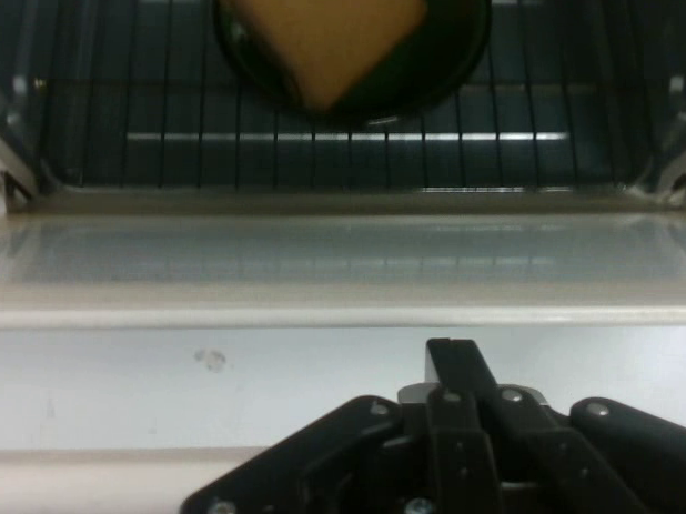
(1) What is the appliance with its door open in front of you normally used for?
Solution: It is normally used for heating, toasting or baking food.
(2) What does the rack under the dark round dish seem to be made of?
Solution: It seems to be made of metal wire.
(3) Please compute the straight-line distance between point x=110, y=118 and the spot near x=319, y=33. Answer in centimeters.
Solution: 16.0 centimetres.
(4) Please tell me the depth of the spot near x=319, y=33 as seen from the camera. Answer in centimeters.
Solution: 41.2 centimetres.
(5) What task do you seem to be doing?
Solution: Toasting bread in a toaster oven
